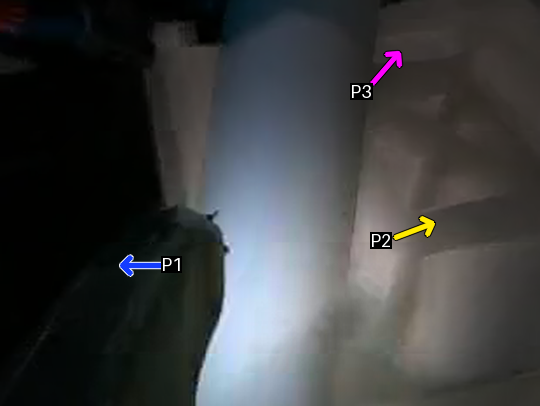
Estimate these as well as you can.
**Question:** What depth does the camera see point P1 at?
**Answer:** 7.8 centimetres from the camera.

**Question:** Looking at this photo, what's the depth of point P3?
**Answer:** Close to 54.1 centimetres.

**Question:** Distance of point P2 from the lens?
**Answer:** Point P2 sits about 36.4 centimetres away.

